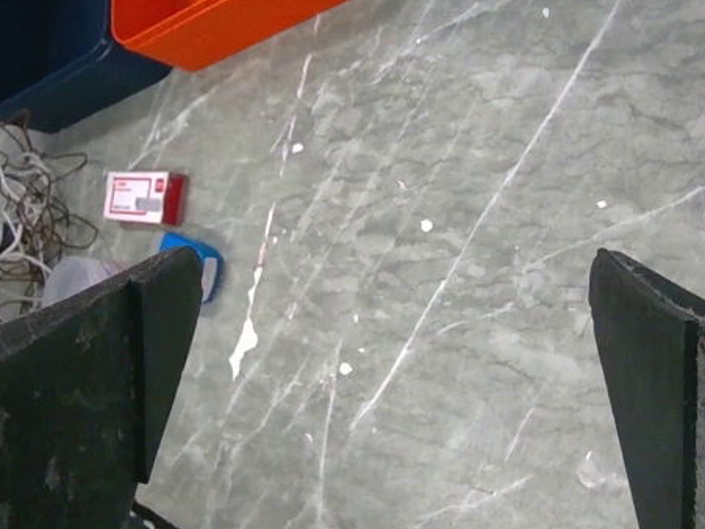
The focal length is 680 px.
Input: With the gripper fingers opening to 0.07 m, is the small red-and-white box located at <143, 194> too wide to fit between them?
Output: No
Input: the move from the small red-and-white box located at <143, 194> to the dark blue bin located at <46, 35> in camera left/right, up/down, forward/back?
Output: 0.148 m left; 0.145 m up; 0.139 m forward
